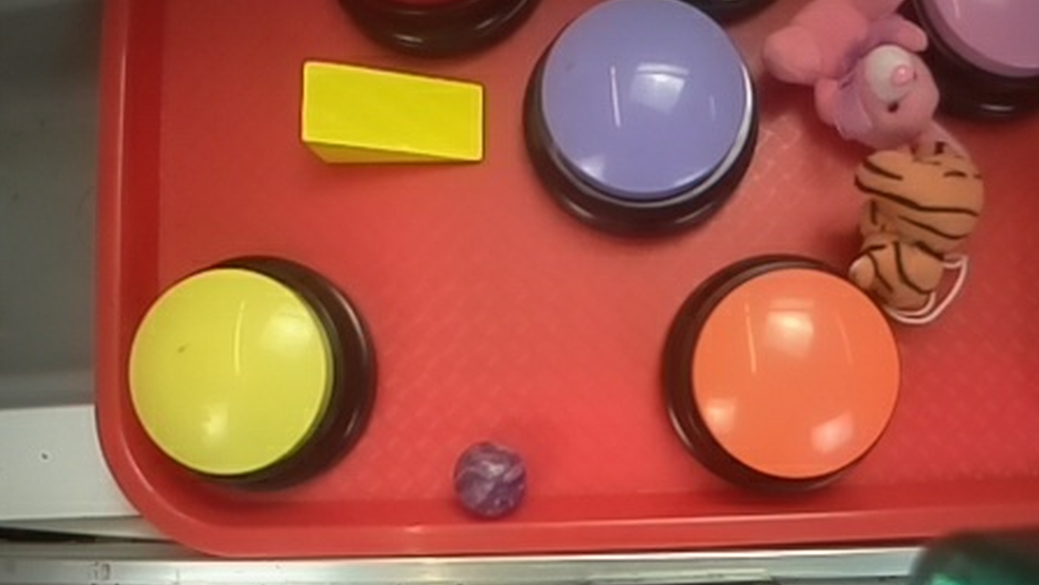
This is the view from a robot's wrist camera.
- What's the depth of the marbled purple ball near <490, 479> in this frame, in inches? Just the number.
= 10.3
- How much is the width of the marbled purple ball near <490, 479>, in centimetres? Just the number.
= 2.4
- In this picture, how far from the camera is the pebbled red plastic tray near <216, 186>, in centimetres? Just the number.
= 28.6
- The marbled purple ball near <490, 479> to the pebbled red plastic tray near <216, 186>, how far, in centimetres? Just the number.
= 15.5
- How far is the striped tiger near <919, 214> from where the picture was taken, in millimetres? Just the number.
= 254
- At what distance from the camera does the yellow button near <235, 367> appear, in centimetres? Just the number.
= 24.7
